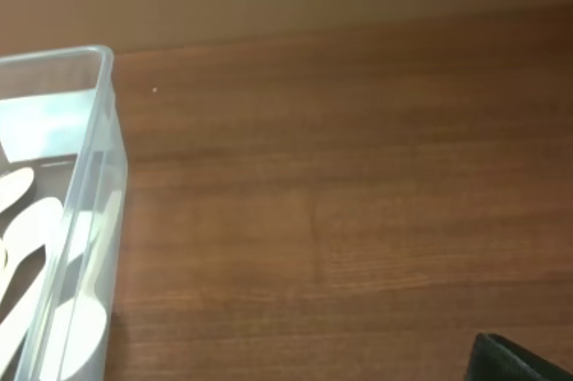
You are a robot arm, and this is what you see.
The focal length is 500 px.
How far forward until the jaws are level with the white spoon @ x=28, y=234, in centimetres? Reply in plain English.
The approach-axis offset between the TCP and the white spoon @ x=28, y=234 is 22.0 cm.
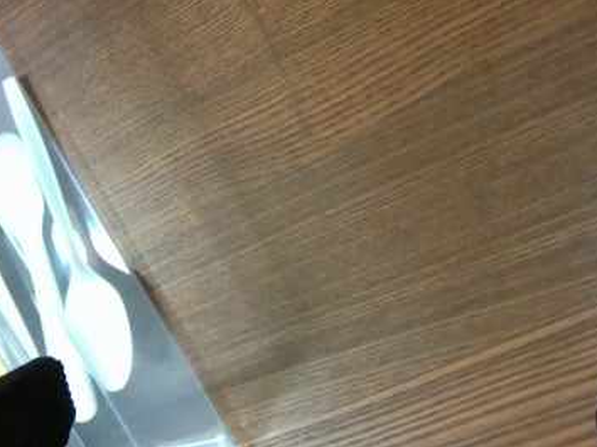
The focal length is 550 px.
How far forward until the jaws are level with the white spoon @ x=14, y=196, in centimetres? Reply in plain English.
The approach-axis offset between the TCP and the white spoon @ x=14, y=196 is 18.6 cm.
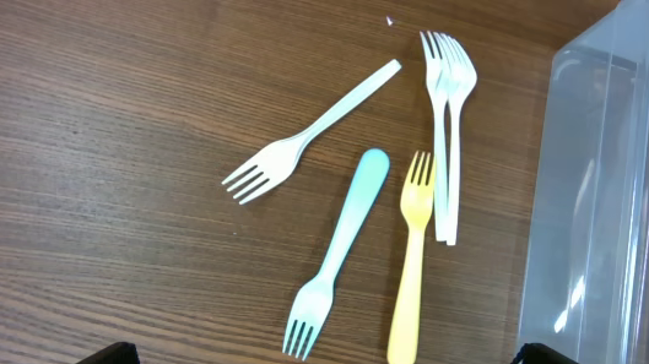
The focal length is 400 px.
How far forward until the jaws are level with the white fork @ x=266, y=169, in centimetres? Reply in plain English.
The approach-axis offset between the TCP and the white fork @ x=266, y=169 is 19.7 cm.
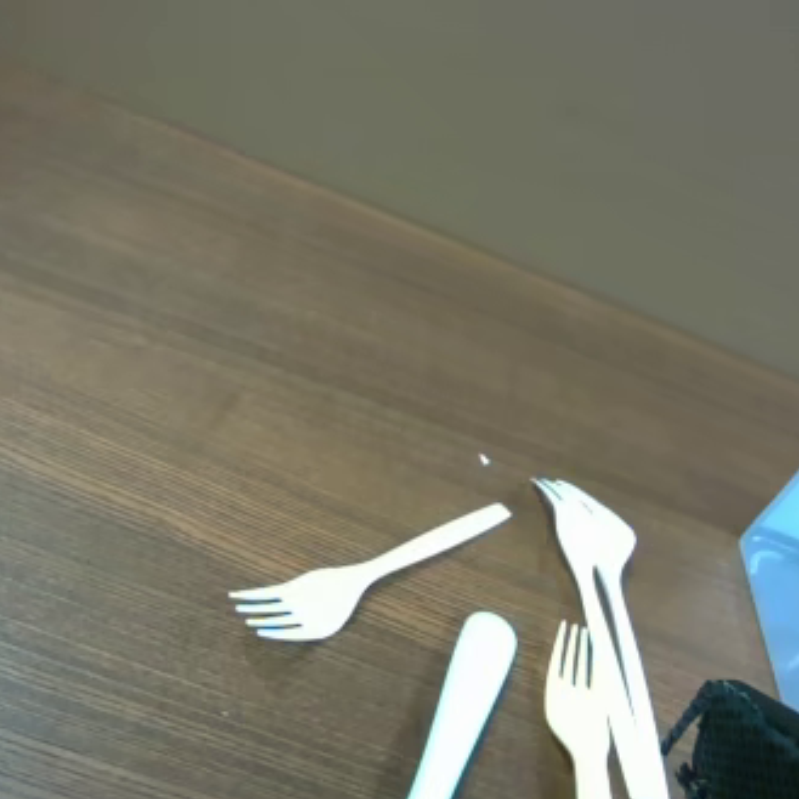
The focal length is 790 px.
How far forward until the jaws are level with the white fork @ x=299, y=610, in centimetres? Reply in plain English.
The approach-axis offset between the TCP and the white fork @ x=299, y=610 is 16.5 cm.
